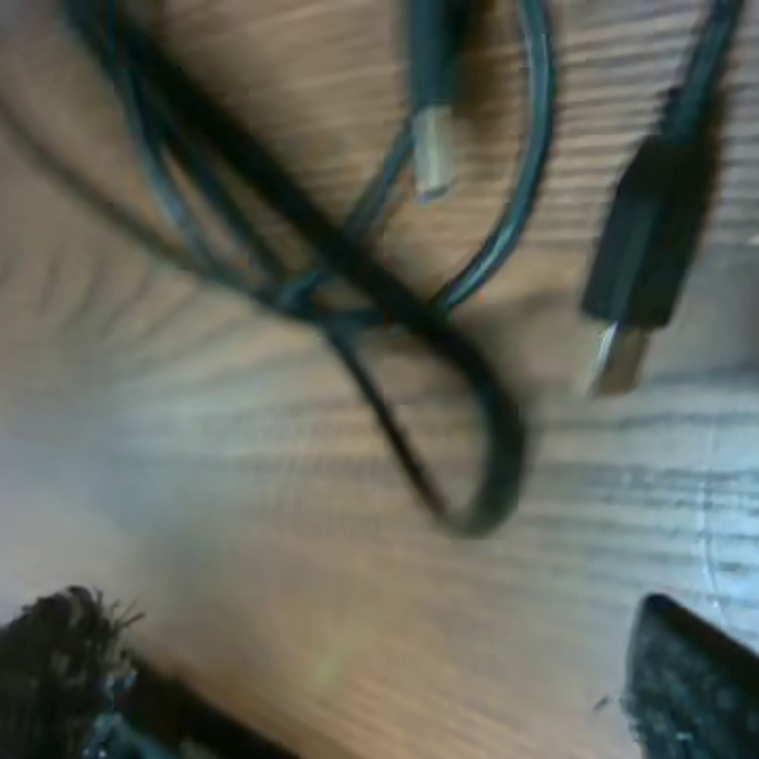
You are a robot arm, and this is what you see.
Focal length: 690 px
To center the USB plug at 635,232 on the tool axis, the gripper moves 0.038 meters to the right and 0.048 meters up.
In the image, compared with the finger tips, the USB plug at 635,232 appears higher.
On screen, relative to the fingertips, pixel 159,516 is higher.
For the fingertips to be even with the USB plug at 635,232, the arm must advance 0.030 meters.
